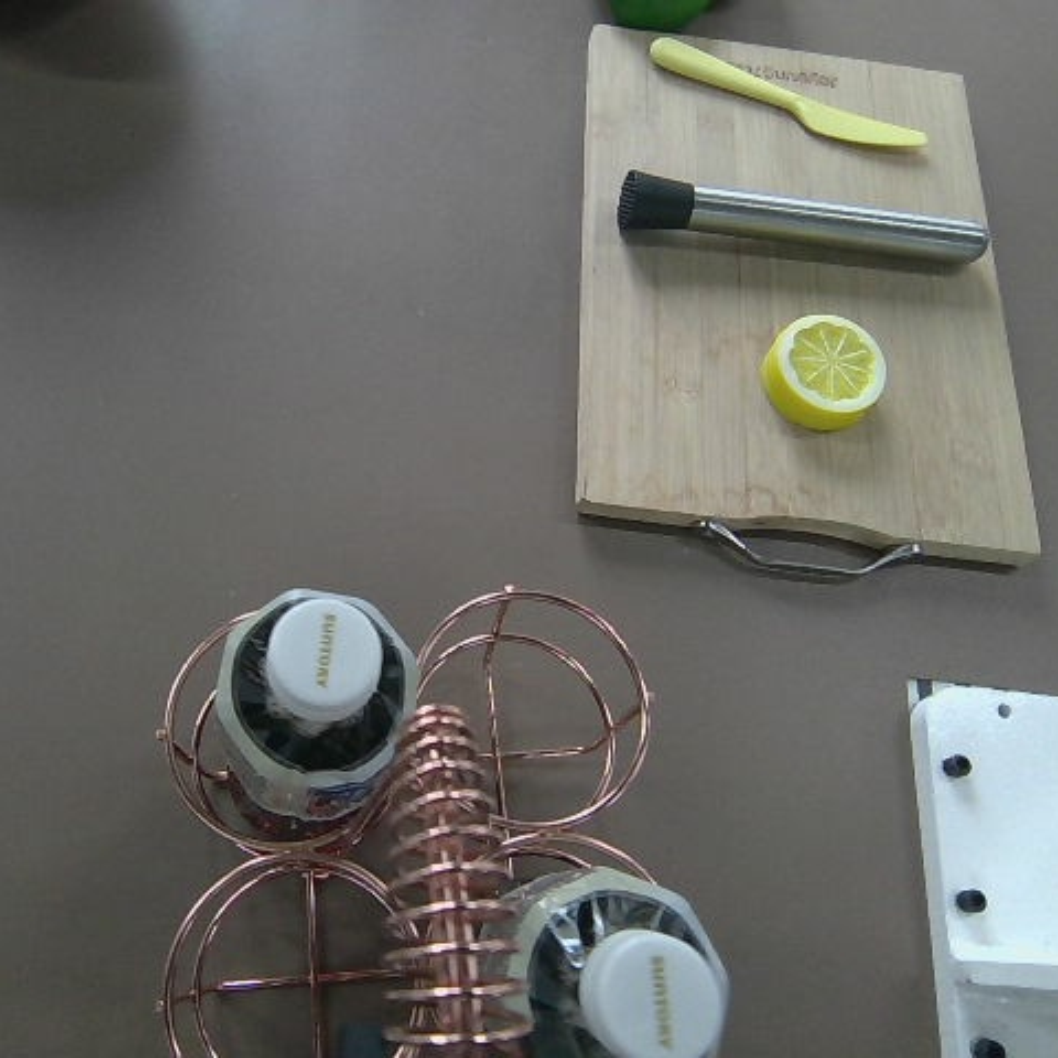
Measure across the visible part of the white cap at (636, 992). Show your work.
True size ≈ 4.1 cm
Edge pixels: (580, 992), (721, 992)
Size in the image = 721 - 580 = 141 px
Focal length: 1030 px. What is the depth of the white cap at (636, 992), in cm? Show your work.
Distance from the camera = focal length × true size / size in the image = 1030 × 4.1 / 141 = 30.0 cm
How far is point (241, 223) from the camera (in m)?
0.578
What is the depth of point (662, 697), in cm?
49.2
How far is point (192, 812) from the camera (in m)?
0.442
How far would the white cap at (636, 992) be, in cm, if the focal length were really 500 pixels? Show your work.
Distance from the camera = focal length × true size / size in the image = 500 × 4.1 / 141 = 14.5 cm
